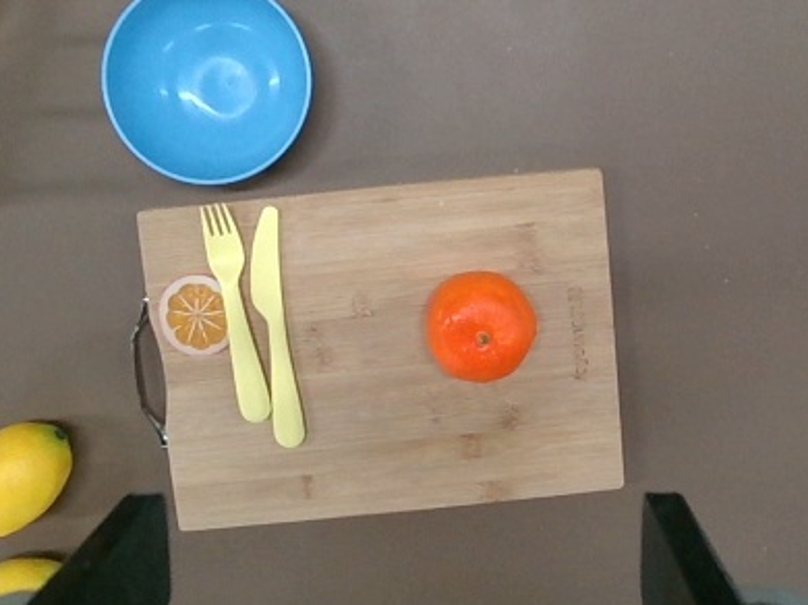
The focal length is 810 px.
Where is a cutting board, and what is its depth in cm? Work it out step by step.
Position in the image: (402, 436)
Endpoints: (163, 369), (611, 329)
Span in the image = √((611 − 163)² + (369 − 329)²) = 450 px
Physical span ≈ 32.2 cm
Depth = focal length × physical span ÷ span in the image = 810 × 32.2 ÷ 450 = 58.0 cm
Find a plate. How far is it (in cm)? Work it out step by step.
Position in the image: (206, 63)
Endpoints: (102, 78), (311, 78)
Span in the image = 311 − 102 = 209 px
Physical span ≈ 13.3 cm
Depth = focal length × physical span ÷ span in the image = 810 × 13.3 ÷ 209 = 51.5 cm
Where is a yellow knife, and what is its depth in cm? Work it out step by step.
Position in the image: (266, 262)
Endpoints: (260, 219), (288, 445)
Span in the image = √((288 − 260)² + (445 − 219)²) = 228 px
Physical span ≈ 16.4 cm
Depth = focal length × physical span ÷ span in the image = 810 × 16.4 ÷ 228 = 58.3 cm
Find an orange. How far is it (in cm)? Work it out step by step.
Position in the image: (481, 324)
Endpoints: (425, 327), (535, 327)
Span in the image = 535 − 425 = 110 px
Physical span ≈ 7.2 cm
Depth = focal length × physical span ÷ span in the image = 810 × 7.2 ÷ 110 = 53.0 cm
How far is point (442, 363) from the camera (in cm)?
52.9
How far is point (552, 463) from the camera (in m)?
0.59
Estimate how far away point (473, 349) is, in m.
0.52
